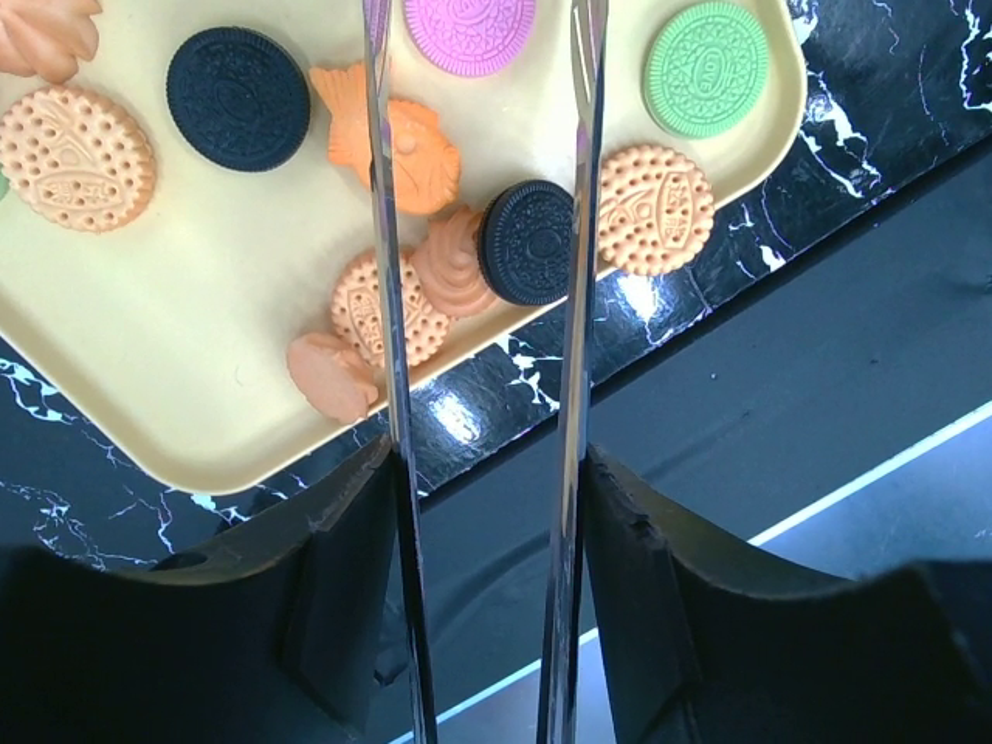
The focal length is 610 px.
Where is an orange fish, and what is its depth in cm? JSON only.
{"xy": [425, 158], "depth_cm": 21.3}
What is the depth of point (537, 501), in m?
0.30
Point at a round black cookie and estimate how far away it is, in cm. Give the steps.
Location: (236, 89)
Edge pixels: (168, 99), (309, 99)
Size in pixels = 309 − 168 = 141 px
Physical size ≈ 4.7 cm
Distance from the camera = focal length × physical size / size in pixels = 610 × 4.7 / 141 = 20.3 cm
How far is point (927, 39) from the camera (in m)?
0.23
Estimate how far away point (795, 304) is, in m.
0.27
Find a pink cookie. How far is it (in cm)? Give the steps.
Location: (470, 37)
Edge pixels: (414, 38), (526, 38)
Size in pixels = 526 − 414 = 112 px
Physical size ≈ 3.9 cm
Distance from the camera = focal length × physical size / size in pixels = 610 × 3.9 / 112 = 21.2 cm
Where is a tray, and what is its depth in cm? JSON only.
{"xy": [160, 321], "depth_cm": 24.3}
